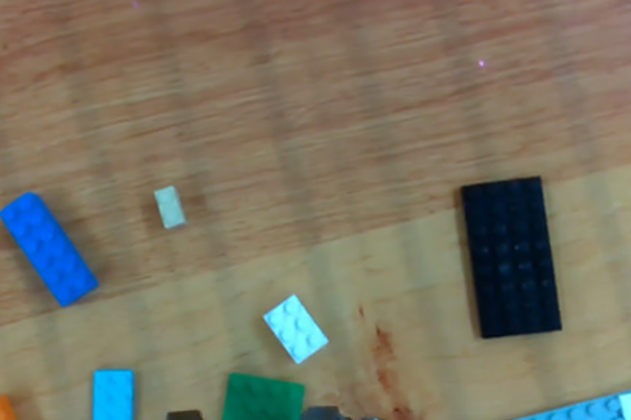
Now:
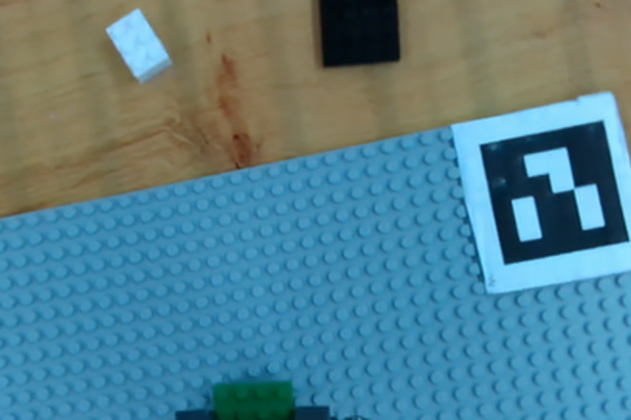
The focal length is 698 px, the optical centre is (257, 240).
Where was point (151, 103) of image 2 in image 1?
[309, 379]
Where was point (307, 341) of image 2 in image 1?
out of view
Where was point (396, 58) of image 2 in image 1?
[557, 328]
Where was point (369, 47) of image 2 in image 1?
[529, 317]
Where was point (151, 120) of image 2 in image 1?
[309, 397]
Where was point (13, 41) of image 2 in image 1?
[163, 322]
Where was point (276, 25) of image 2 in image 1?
[430, 296]
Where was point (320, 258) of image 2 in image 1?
out of view
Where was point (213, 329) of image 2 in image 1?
out of view
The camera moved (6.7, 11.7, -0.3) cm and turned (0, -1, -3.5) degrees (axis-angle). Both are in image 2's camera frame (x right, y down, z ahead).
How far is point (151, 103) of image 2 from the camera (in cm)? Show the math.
Match in image 1: (309, 379)
Lens distortion: small
Corrected for the turn = (309, 379) rotated by (0, 1, 3.5) degrees = (313, 382)
Parallax in y = 382 - 103 = 279 px
Pixels from centre = 382 - 240 = 142 px
Depth = (focal length * move down - pixels from centre * move ahead) / parallax = (698 * 11.7 - 142 * (-0.3)) / 279 = (8166.6 - (-42.6)) / 279 = 8209.2 / 279 = 29.4 cm
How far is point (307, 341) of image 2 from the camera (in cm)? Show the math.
Match in image 1: out of view, so can't triangulate
Depth: about 28.0 cm
